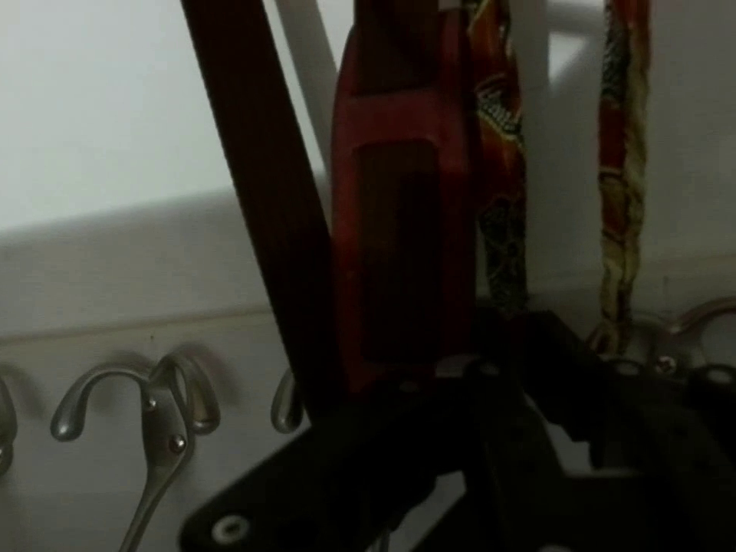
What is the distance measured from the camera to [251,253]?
22.1cm

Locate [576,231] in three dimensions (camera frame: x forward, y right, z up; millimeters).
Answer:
(180, 69, 15)

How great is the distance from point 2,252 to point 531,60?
0.786 ft

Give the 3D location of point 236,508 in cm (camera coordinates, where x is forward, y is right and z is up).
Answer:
(8.8, -2.0, -3.6)

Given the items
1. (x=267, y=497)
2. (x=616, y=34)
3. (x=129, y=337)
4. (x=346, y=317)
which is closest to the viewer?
(x=267, y=497)

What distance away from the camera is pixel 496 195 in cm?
14.6

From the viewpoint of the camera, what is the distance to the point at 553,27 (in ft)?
0.59

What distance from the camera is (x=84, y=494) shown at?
9.48 inches

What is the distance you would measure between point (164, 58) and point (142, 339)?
11.3cm

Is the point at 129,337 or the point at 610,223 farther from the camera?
the point at 129,337

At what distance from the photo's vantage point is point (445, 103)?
145 millimetres

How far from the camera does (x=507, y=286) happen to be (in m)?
0.15

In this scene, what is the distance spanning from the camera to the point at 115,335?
0.762 feet

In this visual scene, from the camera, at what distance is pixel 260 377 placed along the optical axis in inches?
8.19

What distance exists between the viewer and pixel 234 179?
0.539 ft

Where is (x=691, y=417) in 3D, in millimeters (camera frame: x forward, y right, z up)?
(96, 58, -25)

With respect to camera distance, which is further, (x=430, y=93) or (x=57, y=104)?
(x=57, y=104)

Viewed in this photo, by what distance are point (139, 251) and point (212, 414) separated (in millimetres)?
84

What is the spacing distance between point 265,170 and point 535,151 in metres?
0.09

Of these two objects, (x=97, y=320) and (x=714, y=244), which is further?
(x=97, y=320)

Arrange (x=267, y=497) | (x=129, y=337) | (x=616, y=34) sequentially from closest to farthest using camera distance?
(x=267, y=497)
(x=616, y=34)
(x=129, y=337)

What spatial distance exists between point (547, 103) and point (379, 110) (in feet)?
0.22
